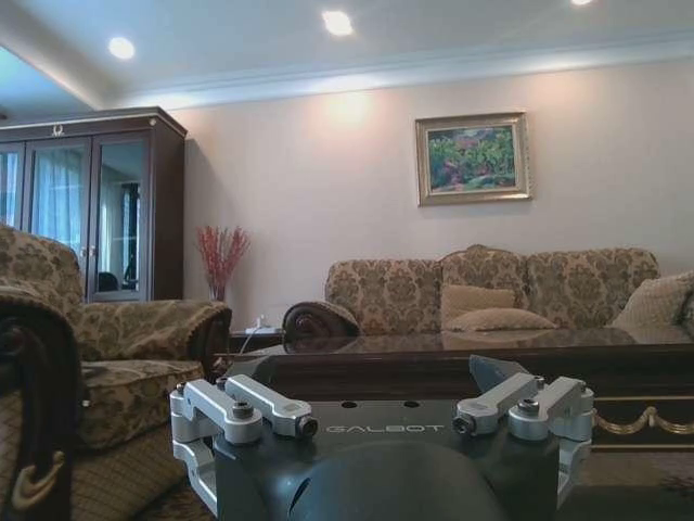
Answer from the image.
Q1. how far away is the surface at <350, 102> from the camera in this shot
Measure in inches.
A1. About 129.1 in from the camera.

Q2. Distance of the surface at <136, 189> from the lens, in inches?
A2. Somewhere near 118.0 in.

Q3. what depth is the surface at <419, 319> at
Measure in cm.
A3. 265.8 cm.

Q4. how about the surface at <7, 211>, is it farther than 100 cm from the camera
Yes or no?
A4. yes

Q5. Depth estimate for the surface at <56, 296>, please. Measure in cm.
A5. The depth is 160.5 cm.

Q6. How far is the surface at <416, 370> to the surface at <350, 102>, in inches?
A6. Estimated: 111.0 in.

